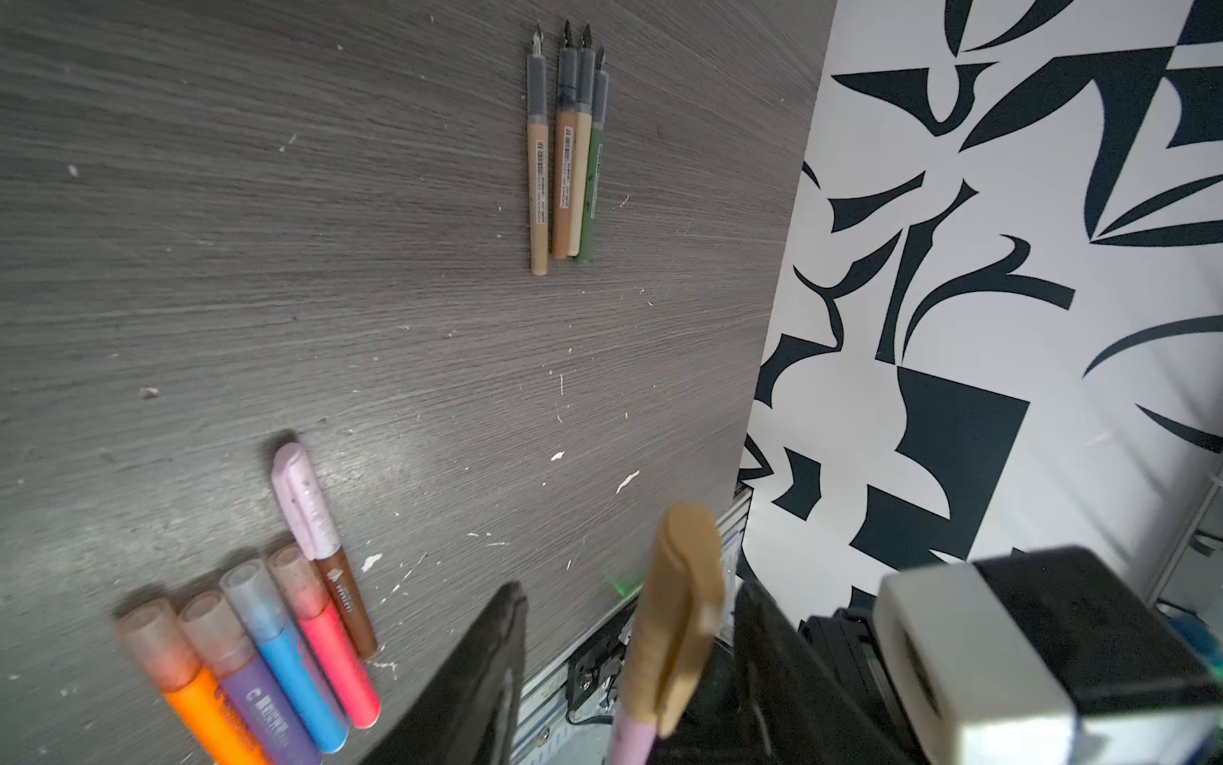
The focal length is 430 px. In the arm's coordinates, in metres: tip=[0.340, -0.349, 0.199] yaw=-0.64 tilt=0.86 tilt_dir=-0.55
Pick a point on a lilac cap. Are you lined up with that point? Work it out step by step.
Lilac cap: pixel (304, 504)
Going straight down, the gripper lands at: (623, 612)
Gap right in the image ≈ -0.025 m
Gap up in the image ≈ -0.049 m, after correcting for the viewing angle (in raw pixels, the point is above the landing spot)
Image right, in the arm's axes = (cos(yaw), sin(yaw)) = (cos(-0.64), sin(-0.64)) = (0.802, -0.597)
Image up, in the arm's axes = (-sin(yaw), cos(yaw)) = (0.597, 0.802)
Move = gap right × image right + gap up × image up = -0.025 × (0.802, -0.597) + (-0.049) × (0.597, 0.802) = (-0.049, -0.024) m
New position = tip + move = (0.340, -0.349) + (-0.049, -0.024) = (0.291, -0.373) m
Distance to move = √((-0.049)² + (-0.024)²) = 0.055 m
Lined up (within 0.02 m)? 0.055 ≥ 0.02, so no
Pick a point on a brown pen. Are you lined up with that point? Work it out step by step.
Brown pen: pixel (348, 609)
Going straight down, the gripper lands at: (623, 612)
Gap right in the image ≈ -0.021 m
Gap up in the image ≈ -0.119 m
Image right, in the arm's axes = (cos(yaw), sin(yaw)) = (cos(-0.64), sin(-0.64)) = (0.802, -0.597)
Image up, in the arm's axes = (-sin(yaw), cos(yaw)) = (0.597, 0.802)
Move = gap right × image right + gap up × image up = -0.021 × (0.802, -0.597) + (-0.119) × (0.597, 0.802) = (-0.088, -0.083) m
New position = tip + move = (0.340, -0.349) + (-0.088, -0.083) = (0.252, -0.432) m
Distance to move = √((-0.088)² + (-0.083)²) = 0.121 m
Lined up (within 0.02 m)? 0.121 ≥ 0.02, so no
